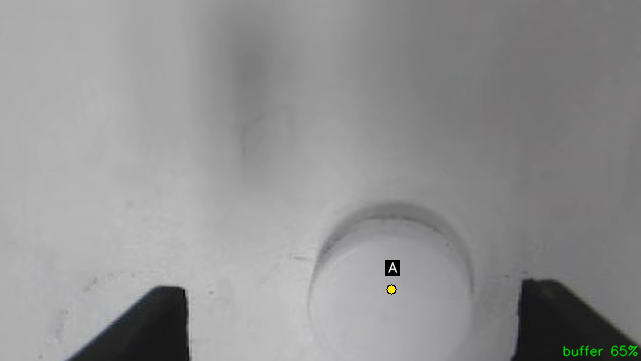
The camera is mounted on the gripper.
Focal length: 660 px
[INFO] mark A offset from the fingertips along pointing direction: 3.8 centimetres
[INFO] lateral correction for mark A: right 1.0 centimetres
